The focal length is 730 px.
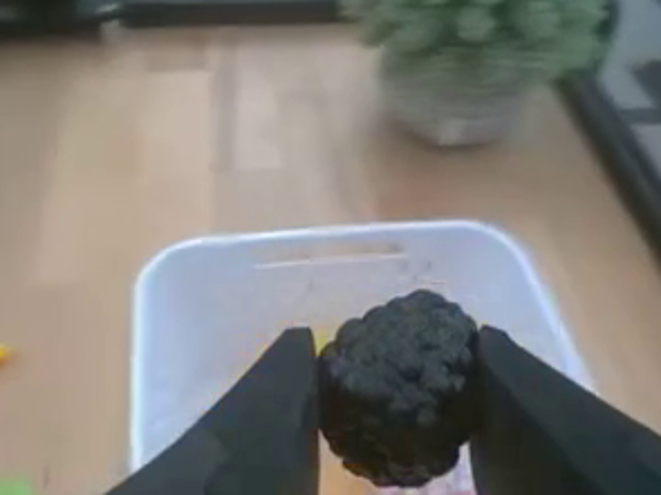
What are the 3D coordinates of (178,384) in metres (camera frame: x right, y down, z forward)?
(-0.062, 0.055, 0.293)

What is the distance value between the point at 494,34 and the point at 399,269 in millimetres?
157

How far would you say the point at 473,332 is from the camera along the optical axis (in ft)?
0.339

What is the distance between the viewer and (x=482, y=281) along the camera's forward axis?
307 mm

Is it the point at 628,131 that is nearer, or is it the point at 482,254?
the point at 482,254

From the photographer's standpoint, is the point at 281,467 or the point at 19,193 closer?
the point at 281,467

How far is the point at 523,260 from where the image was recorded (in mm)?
287

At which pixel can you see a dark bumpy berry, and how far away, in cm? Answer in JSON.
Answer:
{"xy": [397, 386], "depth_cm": 9.6}

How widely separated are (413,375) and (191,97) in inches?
16.53

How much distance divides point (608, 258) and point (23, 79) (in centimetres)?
38.9

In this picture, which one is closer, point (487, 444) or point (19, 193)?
point (487, 444)

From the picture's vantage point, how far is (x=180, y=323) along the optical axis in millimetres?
292

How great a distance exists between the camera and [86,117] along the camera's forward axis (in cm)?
46.3

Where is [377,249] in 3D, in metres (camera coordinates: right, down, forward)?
(0.019, 0.001, 0.300)

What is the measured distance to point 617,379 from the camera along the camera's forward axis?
35.8 cm

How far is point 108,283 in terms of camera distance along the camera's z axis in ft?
1.226

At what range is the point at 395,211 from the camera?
426mm

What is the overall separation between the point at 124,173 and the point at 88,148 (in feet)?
0.107
